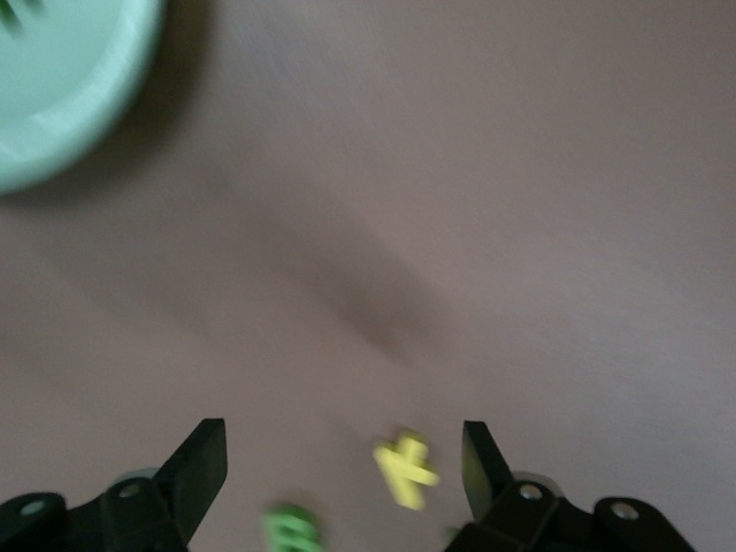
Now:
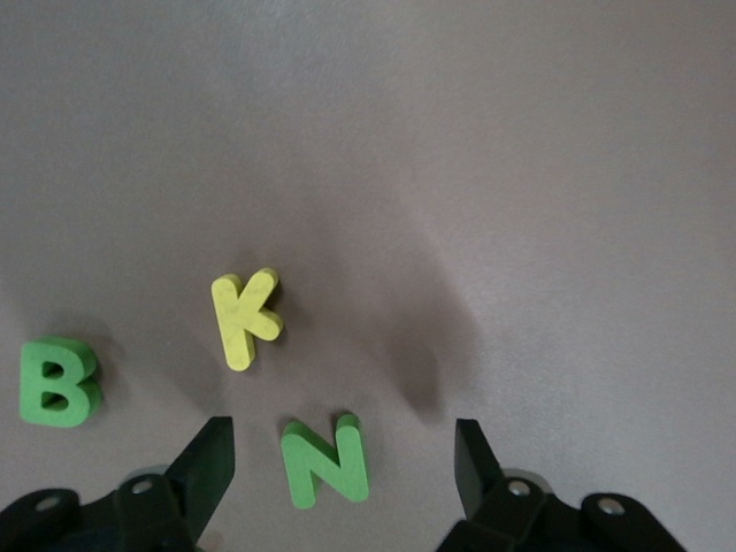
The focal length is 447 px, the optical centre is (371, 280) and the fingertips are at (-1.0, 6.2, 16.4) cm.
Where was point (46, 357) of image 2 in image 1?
[283, 524]
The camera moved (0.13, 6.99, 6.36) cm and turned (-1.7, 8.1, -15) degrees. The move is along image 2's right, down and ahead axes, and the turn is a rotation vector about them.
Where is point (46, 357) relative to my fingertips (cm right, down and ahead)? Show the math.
Match in image 1: (283, 524)
Lens distortion: small
Without the rotation = (283, 524) rotated by (1.7, -8.1, 15) degrees = (156, 478)
Parallax in y = 478 - 357 = 121 px
Pixels from centre = 478 - 280 = 198 px
Depth = (focal length * move down - pixels from centre * move ahead) / parallax = (447 * 6.99 - 198 * 6.36) / 121 = (3124.53 - 1259.28) / 121 = 1865.25 / 121 = 15.4 cm
Right of the camera = (x - centre x) * depth / focal length = (46 - 371) * 15.4 / 447 = -11.2 cm
Down from the camera = (y - centre y) * depth / focal length = (357 - 280) * 15.4 / 447 = 2.7 cm
Offset = (right, down, depth) - fingertips = (-11.2, 2.7, 15.4) - (-1.0, 6.2, 16.4) = (-10.2, -3.5, -1.0) cm
Is that point where the fingertips would close? no
